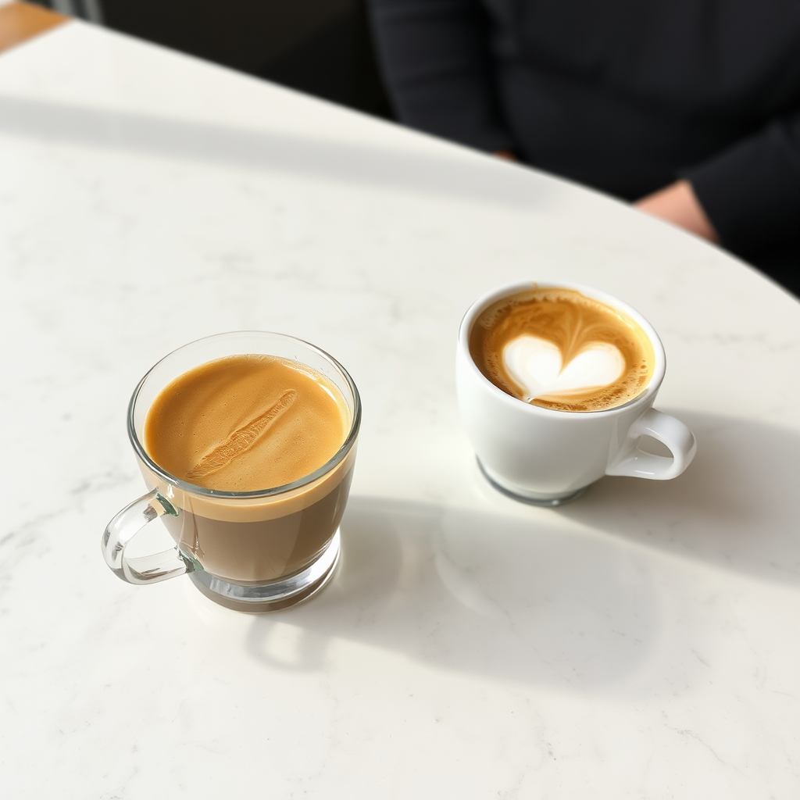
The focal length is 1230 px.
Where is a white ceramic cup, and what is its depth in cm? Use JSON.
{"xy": [564, 435], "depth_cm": 47.8}
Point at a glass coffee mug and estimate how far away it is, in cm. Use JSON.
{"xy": [238, 523], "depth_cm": 45.3}
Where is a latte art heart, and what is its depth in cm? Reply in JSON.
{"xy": [555, 374], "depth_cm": 50.9}
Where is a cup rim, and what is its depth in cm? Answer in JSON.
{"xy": [255, 492], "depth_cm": 43.8}
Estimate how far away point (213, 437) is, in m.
0.477
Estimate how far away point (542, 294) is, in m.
0.538
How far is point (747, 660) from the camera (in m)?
0.478
